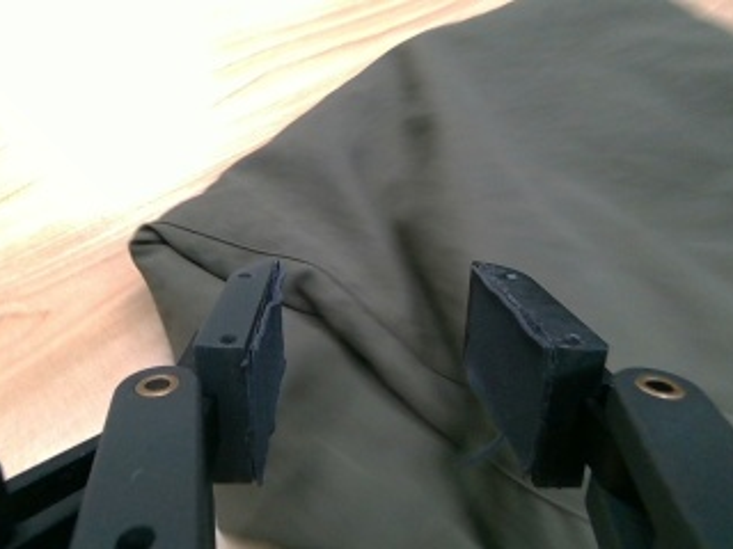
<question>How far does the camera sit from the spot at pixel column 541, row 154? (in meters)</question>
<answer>~0.215 meters</answer>
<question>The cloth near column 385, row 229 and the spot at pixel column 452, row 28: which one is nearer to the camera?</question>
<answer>The cloth near column 385, row 229</answer>
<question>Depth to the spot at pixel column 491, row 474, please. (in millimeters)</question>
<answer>~129 millimeters</answer>
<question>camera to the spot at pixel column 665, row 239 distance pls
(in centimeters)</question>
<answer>~20.2 centimeters</answer>
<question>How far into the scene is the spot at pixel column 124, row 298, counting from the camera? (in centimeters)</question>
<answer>~15.7 centimeters</answer>
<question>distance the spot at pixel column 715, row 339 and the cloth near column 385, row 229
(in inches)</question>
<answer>~4.8 inches</answer>
